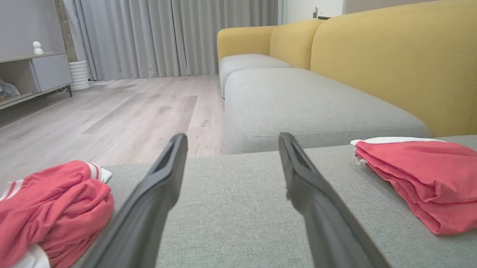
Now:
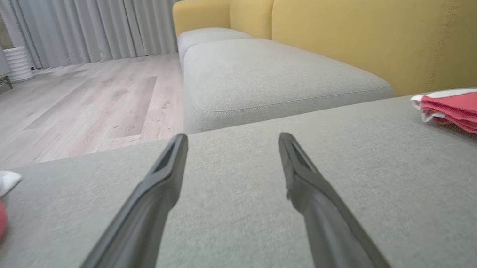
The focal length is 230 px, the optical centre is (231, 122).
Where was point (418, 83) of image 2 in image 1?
[455, 126]
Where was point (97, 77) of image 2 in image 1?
[144, 92]
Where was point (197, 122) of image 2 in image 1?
[240, 143]
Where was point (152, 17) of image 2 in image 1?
[197, 41]
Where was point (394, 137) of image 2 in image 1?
hidden
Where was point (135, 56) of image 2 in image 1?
[179, 75]
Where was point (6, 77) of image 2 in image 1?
[68, 86]
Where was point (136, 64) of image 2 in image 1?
[179, 82]
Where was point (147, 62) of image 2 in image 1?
[189, 82]
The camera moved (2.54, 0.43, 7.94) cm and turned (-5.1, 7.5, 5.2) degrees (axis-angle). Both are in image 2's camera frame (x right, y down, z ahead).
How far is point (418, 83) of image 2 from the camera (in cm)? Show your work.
Same point in image 1: (455, 126)
Lens distortion: too large to triangulate
Depth ≈ 61.3 cm
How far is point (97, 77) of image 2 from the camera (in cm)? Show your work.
Same point in image 1: (144, 92)
Lens distortion: small
With the camera's turn undone = (144, 92) rotated by (5.1, -7.5, -5.2) degrees = (102, 78)
Parallax in x = 102 - 97 = 5 px, too small to triangulate
Depth ≈ 235.5 cm
